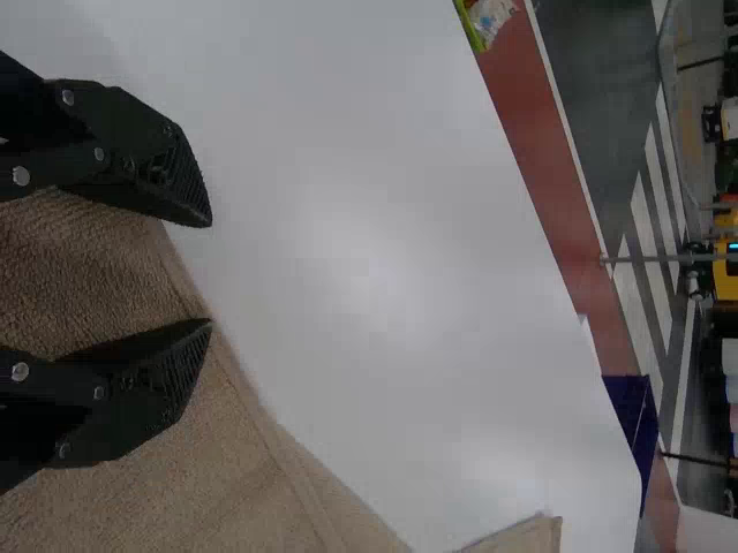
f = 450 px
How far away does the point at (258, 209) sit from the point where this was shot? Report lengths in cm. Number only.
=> 23.9
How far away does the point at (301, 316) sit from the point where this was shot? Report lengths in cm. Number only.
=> 25.9
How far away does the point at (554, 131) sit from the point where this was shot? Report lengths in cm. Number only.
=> 279.2
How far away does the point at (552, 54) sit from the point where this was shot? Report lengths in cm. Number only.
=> 280.1
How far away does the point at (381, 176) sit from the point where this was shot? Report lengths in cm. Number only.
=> 30.9
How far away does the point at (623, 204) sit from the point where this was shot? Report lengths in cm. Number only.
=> 397.3
